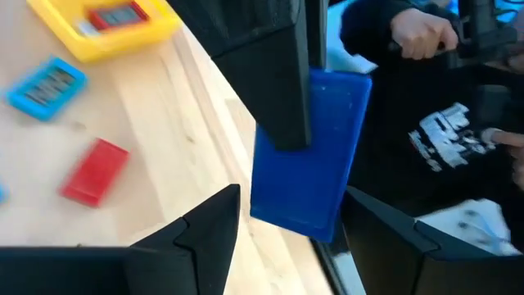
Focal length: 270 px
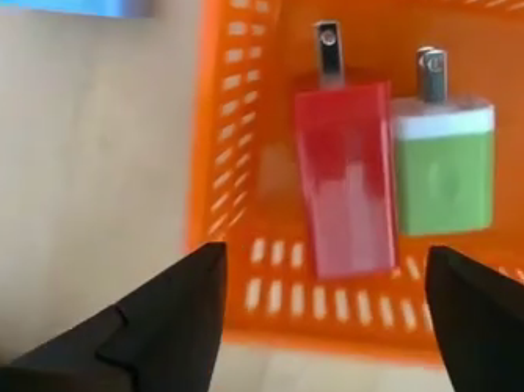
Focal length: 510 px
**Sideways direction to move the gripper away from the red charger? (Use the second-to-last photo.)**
Right

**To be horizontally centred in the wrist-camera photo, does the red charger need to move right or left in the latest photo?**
Left

